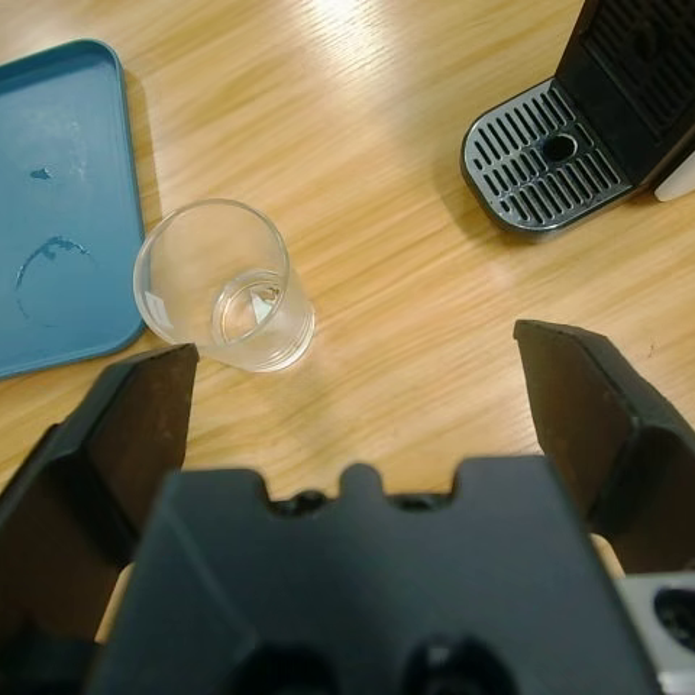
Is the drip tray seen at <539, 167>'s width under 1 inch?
no
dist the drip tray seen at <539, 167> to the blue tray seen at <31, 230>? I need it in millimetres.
roughly 336 millimetres
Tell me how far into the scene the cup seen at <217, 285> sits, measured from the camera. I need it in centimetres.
roughly 27.2 centimetres
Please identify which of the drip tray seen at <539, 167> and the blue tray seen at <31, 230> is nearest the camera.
the drip tray
